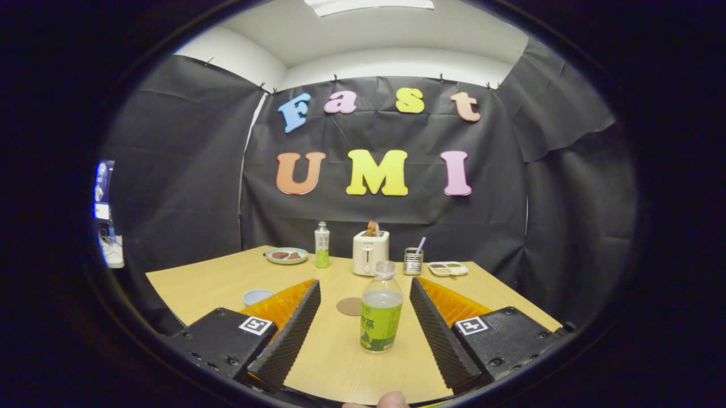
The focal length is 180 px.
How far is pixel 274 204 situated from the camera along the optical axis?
0.985 m

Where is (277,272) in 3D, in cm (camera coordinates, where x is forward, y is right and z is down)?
(57.8, -33.6, 27.7)

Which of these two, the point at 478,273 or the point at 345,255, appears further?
the point at 345,255

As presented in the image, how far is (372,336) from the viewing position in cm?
20.2

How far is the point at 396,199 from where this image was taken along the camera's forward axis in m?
0.930

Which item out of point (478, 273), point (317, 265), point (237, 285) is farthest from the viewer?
point (317, 265)

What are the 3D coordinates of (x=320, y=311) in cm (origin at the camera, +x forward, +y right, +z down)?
(35.9, -11.4, 28.7)

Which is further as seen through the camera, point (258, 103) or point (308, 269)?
point (258, 103)

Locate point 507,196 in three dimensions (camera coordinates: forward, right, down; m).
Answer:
(0.799, 0.777, -0.070)

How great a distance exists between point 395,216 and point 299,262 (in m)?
0.523

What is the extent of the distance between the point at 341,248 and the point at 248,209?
0.673m

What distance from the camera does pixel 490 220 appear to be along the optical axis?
81.8 cm

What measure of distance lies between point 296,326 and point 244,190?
1.218m

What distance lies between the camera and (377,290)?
0.214 metres

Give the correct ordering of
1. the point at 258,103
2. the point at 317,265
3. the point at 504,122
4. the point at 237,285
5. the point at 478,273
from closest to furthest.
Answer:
the point at 237,285 → the point at 478,273 → the point at 317,265 → the point at 504,122 → the point at 258,103

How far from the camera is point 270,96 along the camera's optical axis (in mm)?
1067

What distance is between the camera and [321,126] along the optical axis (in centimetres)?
100.7

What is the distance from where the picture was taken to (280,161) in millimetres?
1020

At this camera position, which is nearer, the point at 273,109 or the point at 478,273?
the point at 478,273

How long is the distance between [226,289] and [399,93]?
1.418m

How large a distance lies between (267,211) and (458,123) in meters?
1.295

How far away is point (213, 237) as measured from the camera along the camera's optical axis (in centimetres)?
77.7

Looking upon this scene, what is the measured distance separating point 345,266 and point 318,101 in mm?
1197
